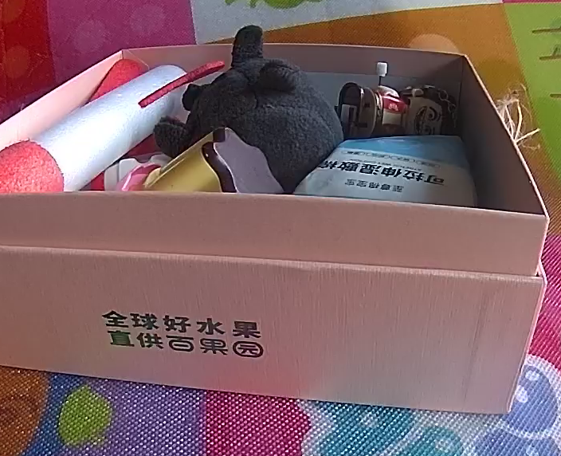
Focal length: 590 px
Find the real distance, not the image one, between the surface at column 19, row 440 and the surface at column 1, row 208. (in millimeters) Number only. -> 73
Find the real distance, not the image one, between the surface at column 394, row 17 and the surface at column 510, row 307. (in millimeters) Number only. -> 269
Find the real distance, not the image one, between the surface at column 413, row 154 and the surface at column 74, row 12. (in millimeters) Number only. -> 276
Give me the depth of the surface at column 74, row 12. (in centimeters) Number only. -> 38.3
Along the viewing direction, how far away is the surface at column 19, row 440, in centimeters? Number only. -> 16.7
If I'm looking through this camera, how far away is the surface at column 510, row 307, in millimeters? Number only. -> 151
